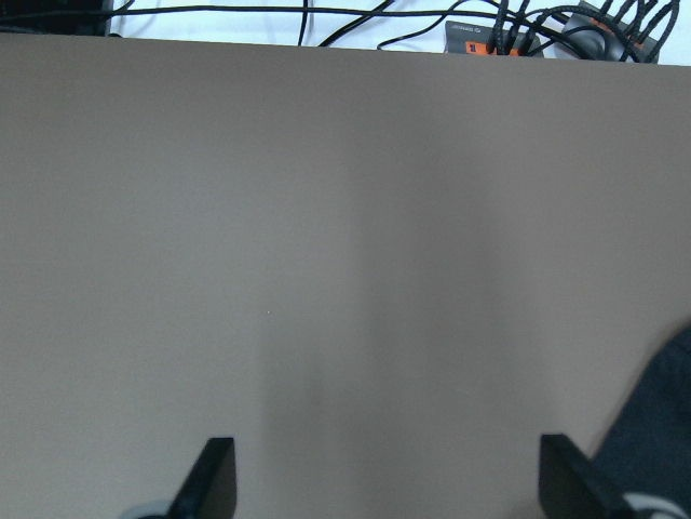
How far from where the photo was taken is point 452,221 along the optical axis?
0.355 meters

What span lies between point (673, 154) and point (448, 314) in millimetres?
240

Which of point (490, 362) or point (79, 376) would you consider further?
point (490, 362)

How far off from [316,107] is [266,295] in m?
0.159

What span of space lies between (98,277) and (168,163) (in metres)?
0.095

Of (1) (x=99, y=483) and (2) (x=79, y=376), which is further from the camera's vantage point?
(2) (x=79, y=376)

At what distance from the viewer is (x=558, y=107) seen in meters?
0.402

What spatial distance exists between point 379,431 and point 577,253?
189 mm

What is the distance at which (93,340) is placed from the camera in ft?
0.965

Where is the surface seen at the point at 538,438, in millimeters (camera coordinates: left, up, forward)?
(-113, -103, 295)

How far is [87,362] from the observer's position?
11.32 inches

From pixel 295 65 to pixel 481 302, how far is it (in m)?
0.236

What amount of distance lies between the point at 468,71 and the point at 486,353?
231mm

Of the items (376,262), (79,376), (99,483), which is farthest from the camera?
(376,262)

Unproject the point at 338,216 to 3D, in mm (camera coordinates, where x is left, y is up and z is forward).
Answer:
(5, 32, 350)

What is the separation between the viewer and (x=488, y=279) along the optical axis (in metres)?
0.338

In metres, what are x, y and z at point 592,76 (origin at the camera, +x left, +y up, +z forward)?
(-0.205, 0.155, 0.418)

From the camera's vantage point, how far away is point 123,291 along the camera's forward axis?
31.0cm

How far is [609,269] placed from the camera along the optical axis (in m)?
0.352

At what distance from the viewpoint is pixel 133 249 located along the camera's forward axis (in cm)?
32.4

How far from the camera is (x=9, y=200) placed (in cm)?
33.1

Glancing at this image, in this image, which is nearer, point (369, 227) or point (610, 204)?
point (369, 227)

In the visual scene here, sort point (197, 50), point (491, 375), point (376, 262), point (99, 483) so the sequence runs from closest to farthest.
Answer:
point (99, 483), point (491, 375), point (376, 262), point (197, 50)
